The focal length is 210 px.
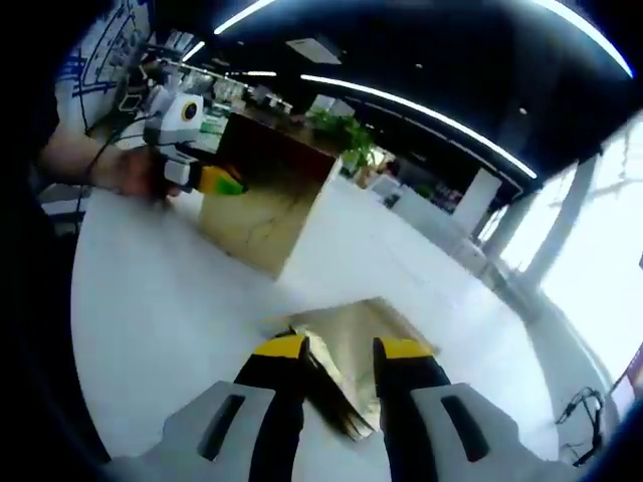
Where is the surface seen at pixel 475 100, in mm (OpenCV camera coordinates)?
(2166, -2209, 2298)

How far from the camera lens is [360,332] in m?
0.206

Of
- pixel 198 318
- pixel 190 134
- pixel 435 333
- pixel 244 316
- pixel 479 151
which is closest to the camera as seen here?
pixel 198 318

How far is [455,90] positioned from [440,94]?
416mm

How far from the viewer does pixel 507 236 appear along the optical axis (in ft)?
11.826

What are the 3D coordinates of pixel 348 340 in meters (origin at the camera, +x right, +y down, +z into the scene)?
(0.009, 0.095, 0.187)

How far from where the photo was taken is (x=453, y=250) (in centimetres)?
108.6

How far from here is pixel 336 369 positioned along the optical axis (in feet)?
0.497

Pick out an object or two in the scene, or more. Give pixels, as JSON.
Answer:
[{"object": "table", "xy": [151, 322]}]

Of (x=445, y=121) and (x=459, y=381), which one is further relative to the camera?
(x=445, y=121)

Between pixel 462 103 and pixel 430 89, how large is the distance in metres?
0.623

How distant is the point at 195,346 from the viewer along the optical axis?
125mm

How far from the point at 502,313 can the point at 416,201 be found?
0.799 meters

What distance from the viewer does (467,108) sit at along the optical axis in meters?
2.646

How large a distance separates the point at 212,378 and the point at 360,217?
0.621 metres

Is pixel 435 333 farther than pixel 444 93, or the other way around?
pixel 444 93

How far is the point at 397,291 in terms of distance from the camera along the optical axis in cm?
37.8

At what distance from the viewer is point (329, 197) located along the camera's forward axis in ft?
2.321
